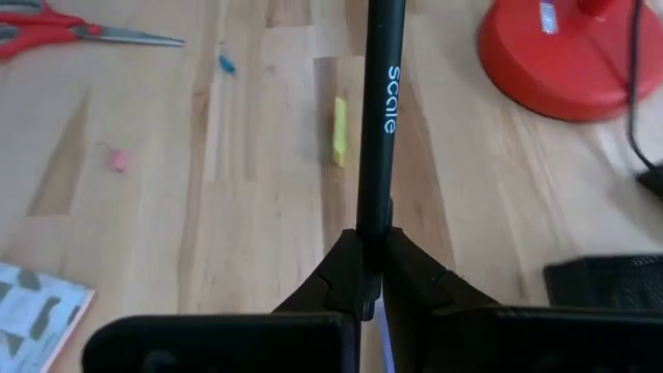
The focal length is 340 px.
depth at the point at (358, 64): 29.2 centimetres
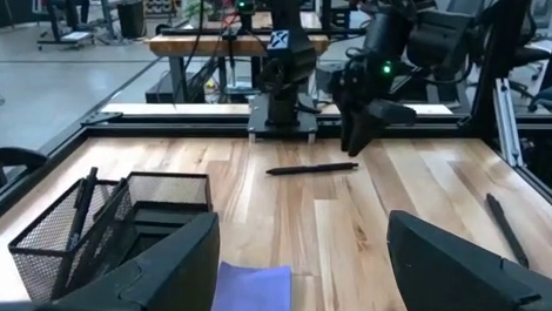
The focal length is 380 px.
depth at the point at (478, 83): 66.3 centimetres
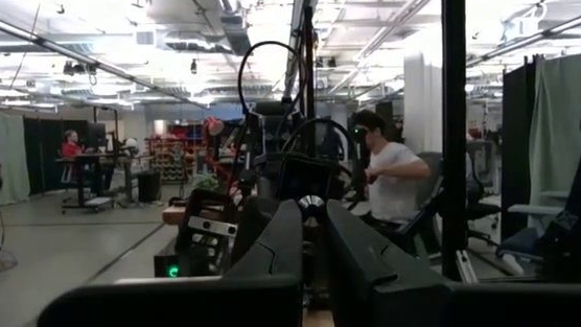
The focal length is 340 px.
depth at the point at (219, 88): 548.4 centimetres
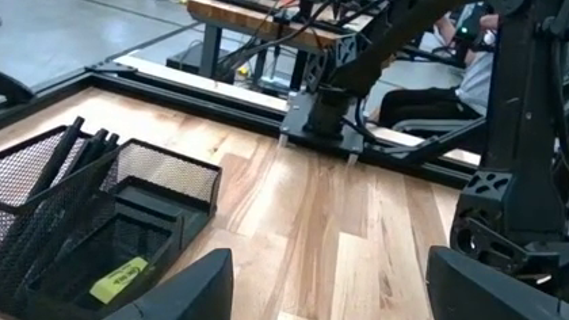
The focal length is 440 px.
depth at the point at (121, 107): 65.6 centimetres
